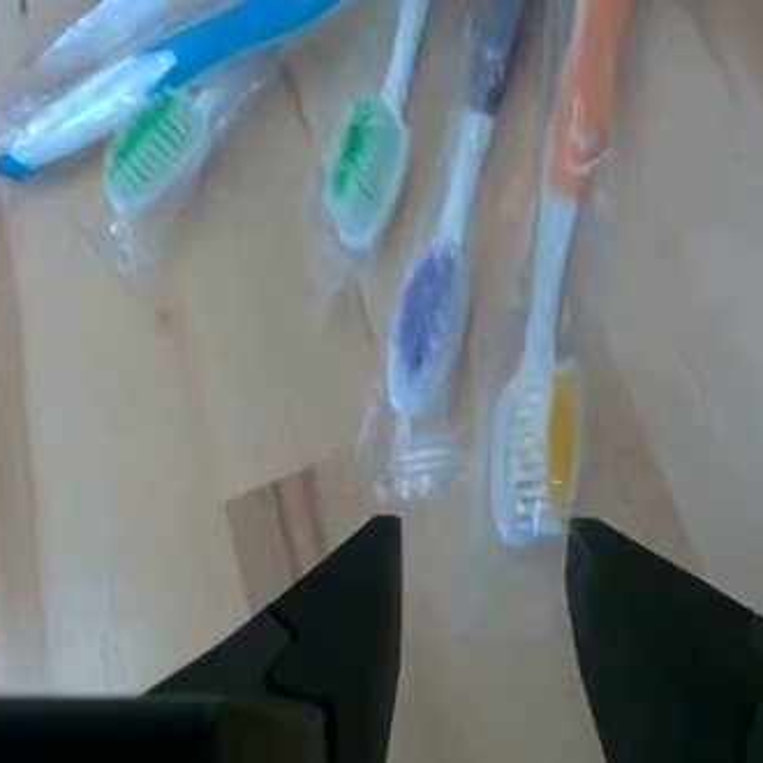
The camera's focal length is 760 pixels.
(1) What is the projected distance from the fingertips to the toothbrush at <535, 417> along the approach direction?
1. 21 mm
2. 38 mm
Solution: 2
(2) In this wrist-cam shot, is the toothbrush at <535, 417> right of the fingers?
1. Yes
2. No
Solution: 1
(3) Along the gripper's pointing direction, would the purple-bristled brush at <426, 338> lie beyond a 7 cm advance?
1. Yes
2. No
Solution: 2
